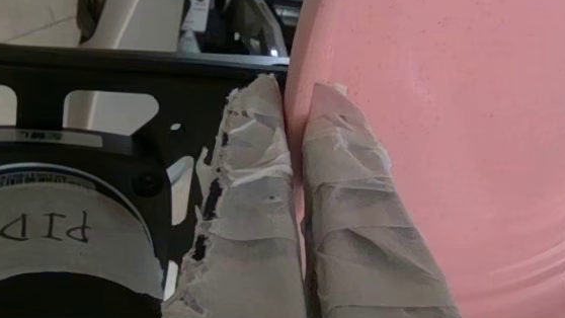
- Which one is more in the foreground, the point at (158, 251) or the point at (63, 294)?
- the point at (63, 294)
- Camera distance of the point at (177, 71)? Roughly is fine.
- 9 inches
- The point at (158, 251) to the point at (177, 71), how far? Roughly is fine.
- 3 inches
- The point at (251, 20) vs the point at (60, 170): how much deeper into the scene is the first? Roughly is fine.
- 28 inches
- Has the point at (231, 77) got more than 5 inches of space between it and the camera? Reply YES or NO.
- YES
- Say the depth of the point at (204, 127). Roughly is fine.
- 10 inches
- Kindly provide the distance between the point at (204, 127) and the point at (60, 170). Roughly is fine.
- 2 inches
